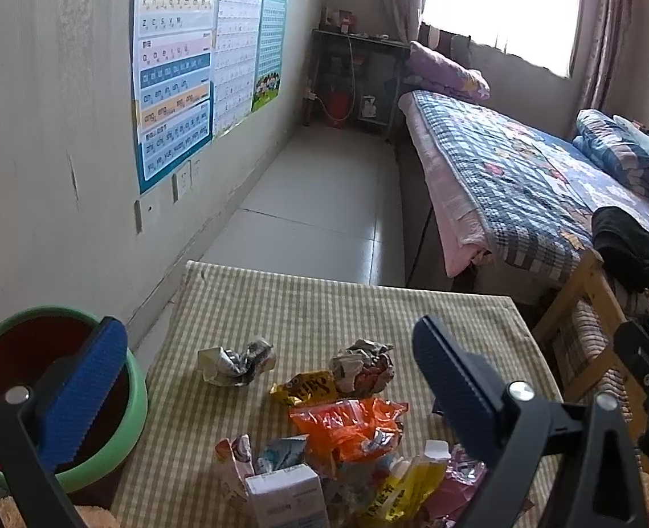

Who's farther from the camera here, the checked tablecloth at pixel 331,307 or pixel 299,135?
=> pixel 299,135
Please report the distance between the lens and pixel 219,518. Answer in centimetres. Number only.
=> 25.3
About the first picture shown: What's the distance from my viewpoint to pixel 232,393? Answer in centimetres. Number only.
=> 36.3
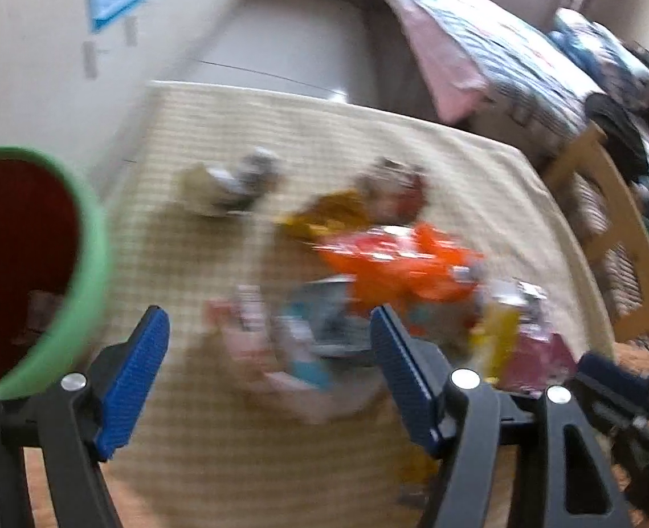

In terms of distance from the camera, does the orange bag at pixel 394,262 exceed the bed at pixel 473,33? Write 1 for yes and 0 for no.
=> 0
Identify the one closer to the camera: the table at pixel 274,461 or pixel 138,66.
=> table at pixel 274,461
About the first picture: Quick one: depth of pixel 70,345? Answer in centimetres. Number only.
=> 36.7
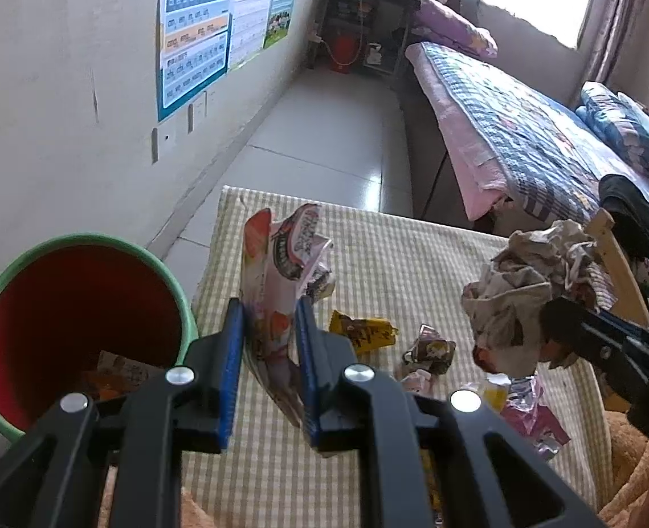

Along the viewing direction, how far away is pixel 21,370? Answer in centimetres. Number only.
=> 28.4
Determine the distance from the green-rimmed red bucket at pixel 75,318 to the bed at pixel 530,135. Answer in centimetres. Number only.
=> 127.8
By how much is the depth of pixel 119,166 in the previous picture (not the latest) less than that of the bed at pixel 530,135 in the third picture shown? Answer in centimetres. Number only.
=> 18.5
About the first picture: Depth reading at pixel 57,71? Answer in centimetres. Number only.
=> 35.4
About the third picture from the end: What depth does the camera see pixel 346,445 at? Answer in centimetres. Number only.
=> 25.9
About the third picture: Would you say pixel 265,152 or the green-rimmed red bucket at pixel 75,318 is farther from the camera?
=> pixel 265,152
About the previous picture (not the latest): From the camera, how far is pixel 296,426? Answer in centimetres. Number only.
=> 21.3
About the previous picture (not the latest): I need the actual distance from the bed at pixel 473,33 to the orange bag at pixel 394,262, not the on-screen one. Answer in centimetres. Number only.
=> 83.5
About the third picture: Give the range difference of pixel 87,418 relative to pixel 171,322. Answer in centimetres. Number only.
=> -30.0
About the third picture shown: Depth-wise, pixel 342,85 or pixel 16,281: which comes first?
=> pixel 16,281
